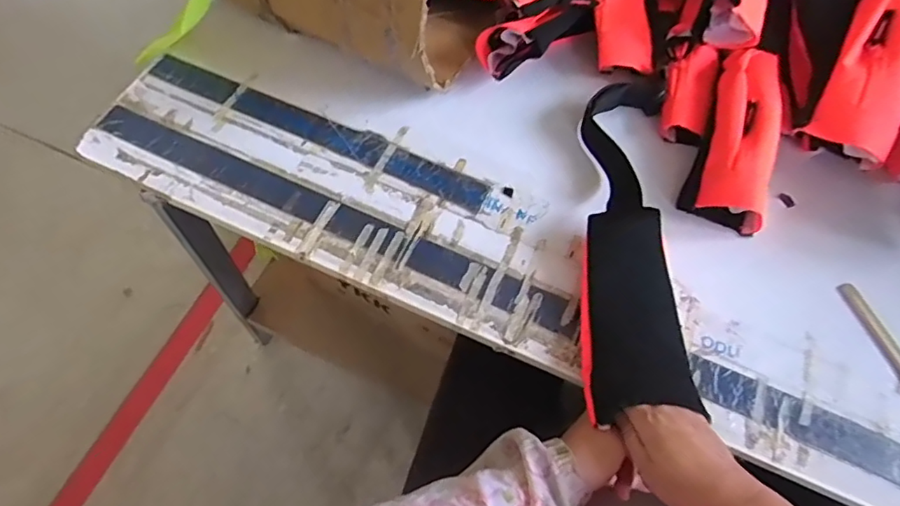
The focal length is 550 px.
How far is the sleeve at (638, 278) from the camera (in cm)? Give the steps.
Edges: (602, 87), (649, 404)
Actual span ≈ 34.4 cm
Apparent span = √((649 − 602)² + (404 − 87)²) = 320 px
Distance = focal length × actual span / apparent span = 550 × 34.4 / 320 = 59.1 cm
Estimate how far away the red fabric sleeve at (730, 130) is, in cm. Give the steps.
Edges: (774, 54), (719, 223)
Actual span ≈ 21.0 cm
Apparent span = √((774 − 719)² + (223 − 54)²) = 178 px
Distance = focal length × actual span / apparent span = 550 × 21.0 / 178 = 64.9 cm
